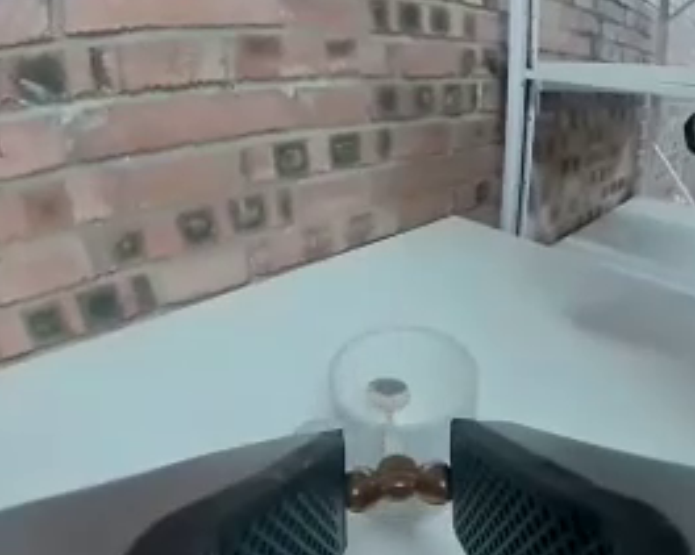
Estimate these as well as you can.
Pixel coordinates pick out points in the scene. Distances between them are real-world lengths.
**Question:** Measure how far the spot at pixel column 356, row 406 and the spot at pixel column 575, row 293 are from each other. Reply in plain English.
**Answer:** ~36.2 cm

**Question:** Guess how far the spot at pixel column 575, row 293 is from the lens. Reply in plain English.
**Answer:** Around 43.4 cm.

**Question:** So is the spot at pixel column 367, row 227 further from the camera than 30 cm, would you say? True or false?
**Answer:** true

**Question:** The spot at pixel column 433, row 259 vs the spot at pixel column 356, row 406: how much deeper into the scene is the first? Reply in plain English.
**Answer:** Approximately 35.5 cm.

**Question:** Find the real distance, not the image one, between the spot at pixel column 367, row 227 and the spot at pixel column 433, row 259. Reply in plain English.
**Answer:** Best guess: 11.2 cm.

**Question:** Please report the distance between the lens and the spot at pixel column 148, row 424. Reply in plain English.
**Answer:** Maybe 32.2 cm.

**Question:** How far into the scene is the spot at pixel column 598, row 377, counting from the camera? Reply in plain English.
**Answer:** I'd estimate 31.4 cm.

